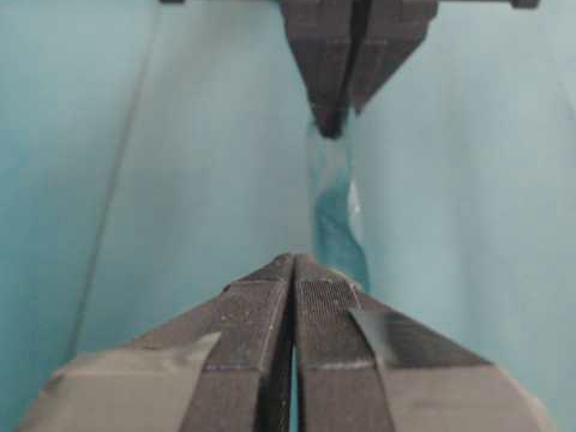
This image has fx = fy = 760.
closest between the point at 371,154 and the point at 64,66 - The point at 371,154.
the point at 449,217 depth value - 49 centimeters.
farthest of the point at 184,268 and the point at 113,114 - The point at 113,114.
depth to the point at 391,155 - 53 centimeters.
